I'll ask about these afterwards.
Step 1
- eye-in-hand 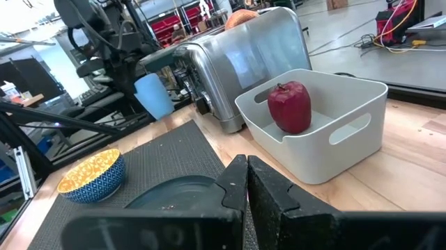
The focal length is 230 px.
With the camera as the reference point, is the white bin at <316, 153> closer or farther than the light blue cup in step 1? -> closer
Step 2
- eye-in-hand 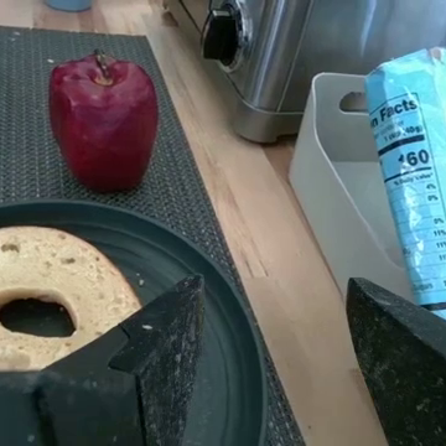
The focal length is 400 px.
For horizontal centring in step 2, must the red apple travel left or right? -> right
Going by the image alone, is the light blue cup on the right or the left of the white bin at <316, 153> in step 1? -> left
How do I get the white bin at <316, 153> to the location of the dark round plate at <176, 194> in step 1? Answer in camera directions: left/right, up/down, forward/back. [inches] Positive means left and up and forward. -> [6.9, -2.9, 3.8]
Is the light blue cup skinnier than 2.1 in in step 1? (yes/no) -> no
